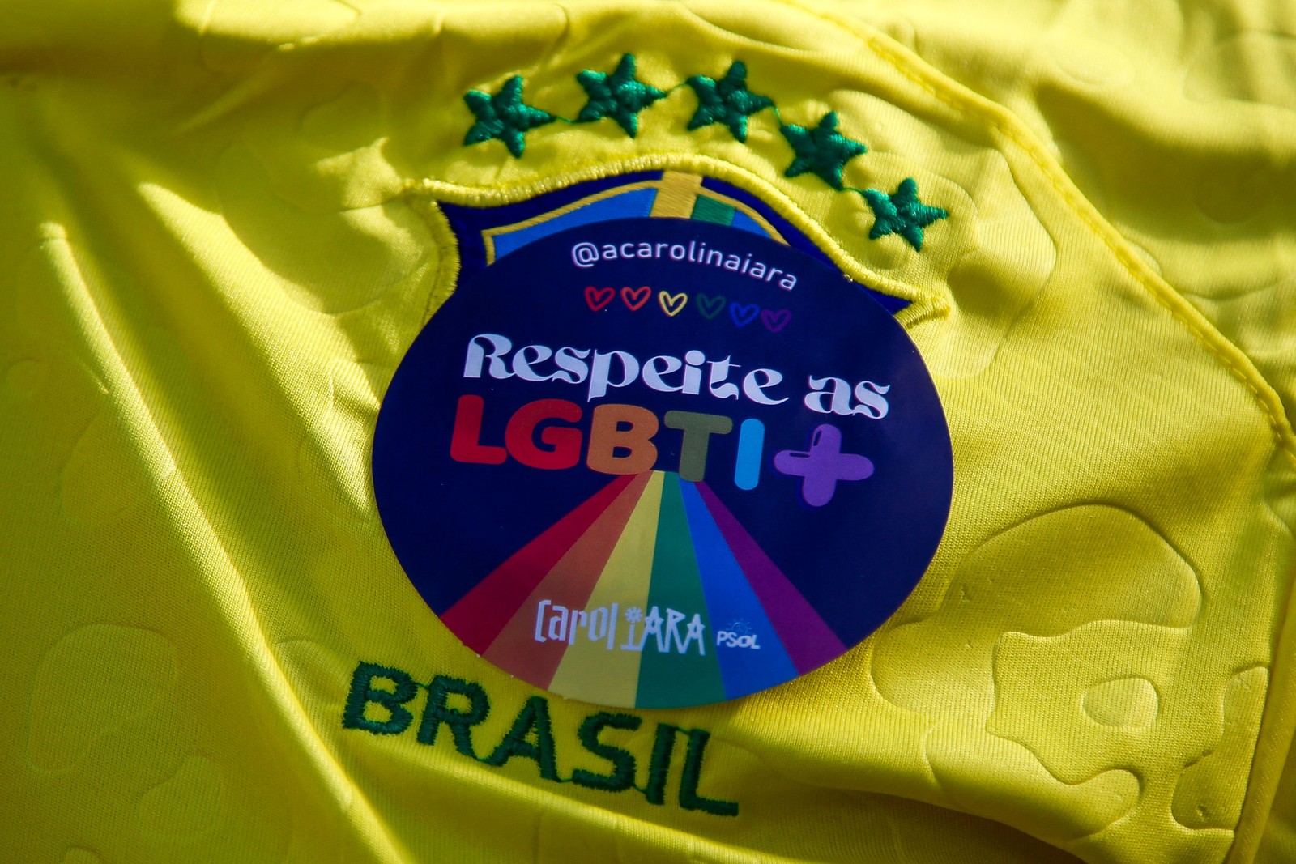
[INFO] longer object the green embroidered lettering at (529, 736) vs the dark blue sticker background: the dark blue sticker background
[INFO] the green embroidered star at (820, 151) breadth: 1.1 cm
